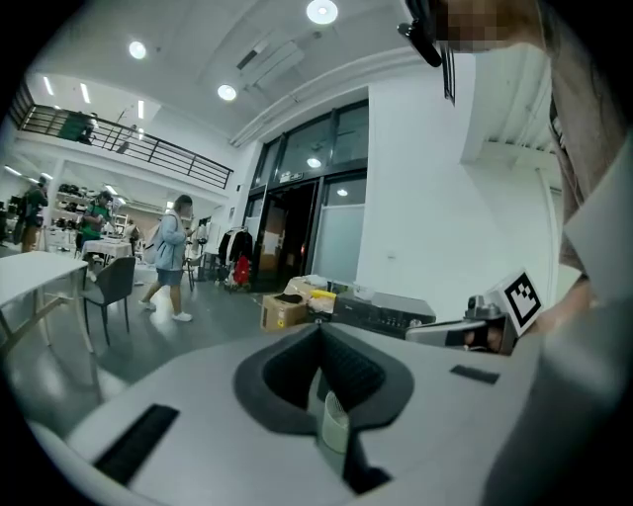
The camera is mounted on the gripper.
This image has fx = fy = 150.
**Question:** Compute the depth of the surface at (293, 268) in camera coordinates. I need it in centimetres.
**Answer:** approximately 322.1 cm

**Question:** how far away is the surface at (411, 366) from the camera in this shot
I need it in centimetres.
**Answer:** approximately 4.8 cm

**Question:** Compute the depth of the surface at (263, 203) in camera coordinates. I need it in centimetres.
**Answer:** approximately 348.3 cm

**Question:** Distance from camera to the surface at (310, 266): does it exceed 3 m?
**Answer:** nope

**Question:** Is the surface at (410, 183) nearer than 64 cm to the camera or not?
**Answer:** nope

